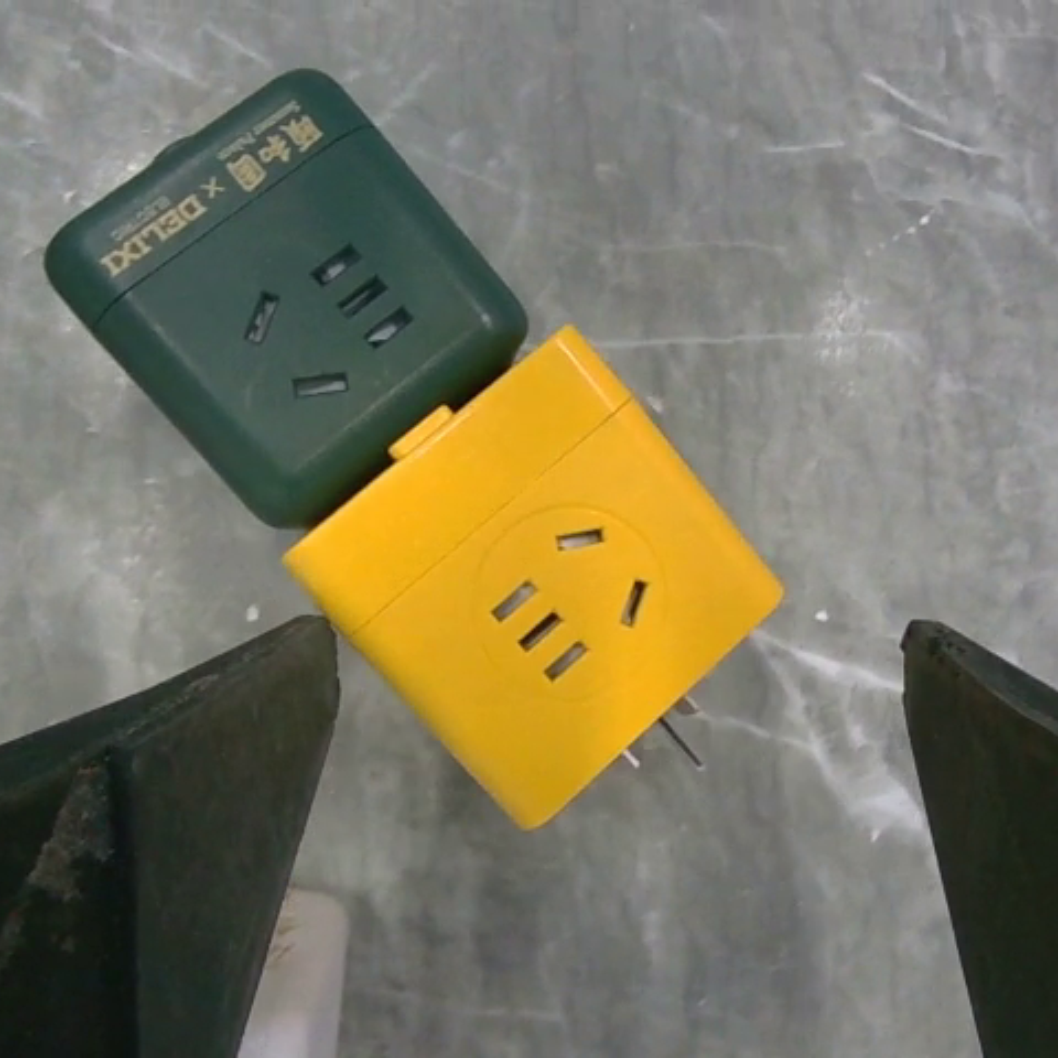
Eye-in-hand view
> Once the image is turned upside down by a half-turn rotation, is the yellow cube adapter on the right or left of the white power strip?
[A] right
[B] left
B
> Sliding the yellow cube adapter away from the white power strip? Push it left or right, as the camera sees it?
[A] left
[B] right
B
